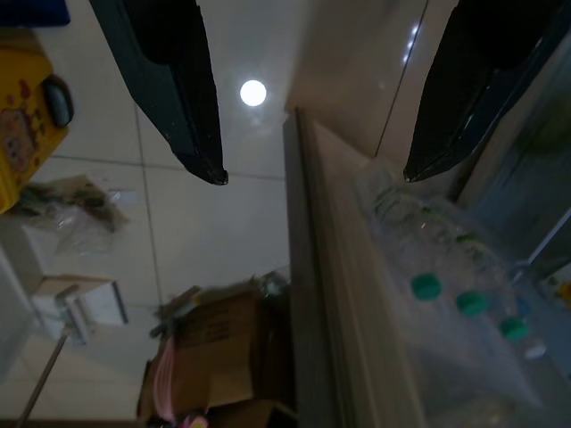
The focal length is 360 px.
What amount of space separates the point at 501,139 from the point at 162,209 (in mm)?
906

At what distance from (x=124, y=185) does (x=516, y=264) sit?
38.94 inches

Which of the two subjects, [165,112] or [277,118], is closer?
[165,112]

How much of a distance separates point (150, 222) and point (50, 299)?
43.5 centimetres

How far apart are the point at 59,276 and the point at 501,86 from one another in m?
1.380

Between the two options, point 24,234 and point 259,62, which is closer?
point 259,62

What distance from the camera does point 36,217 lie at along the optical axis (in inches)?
36.41

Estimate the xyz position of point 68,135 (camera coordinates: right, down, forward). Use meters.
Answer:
(-0.536, -0.205, 0.861)

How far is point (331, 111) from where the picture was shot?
0.855 meters

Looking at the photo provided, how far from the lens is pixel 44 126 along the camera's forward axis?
74.3cm

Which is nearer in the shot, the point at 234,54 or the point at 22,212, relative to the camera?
the point at 234,54

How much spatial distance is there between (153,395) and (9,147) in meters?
0.786

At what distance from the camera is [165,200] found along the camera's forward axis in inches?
38.95

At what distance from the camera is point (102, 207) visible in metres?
0.974

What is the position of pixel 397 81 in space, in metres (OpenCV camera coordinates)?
(0.260, -0.321, 0.818)

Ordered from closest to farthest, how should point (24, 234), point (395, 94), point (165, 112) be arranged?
point (165, 112), point (395, 94), point (24, 234)

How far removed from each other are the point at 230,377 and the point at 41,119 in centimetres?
79.7

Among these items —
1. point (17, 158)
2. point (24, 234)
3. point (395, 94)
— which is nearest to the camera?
point (17, 158)

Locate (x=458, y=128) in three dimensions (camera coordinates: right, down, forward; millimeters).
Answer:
(40, -21, 80)

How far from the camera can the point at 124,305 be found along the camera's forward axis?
4.191ft

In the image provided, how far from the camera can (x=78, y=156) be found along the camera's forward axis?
35.24 inches

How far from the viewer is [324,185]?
52.3cm

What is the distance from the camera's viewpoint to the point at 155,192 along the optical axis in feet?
3.187
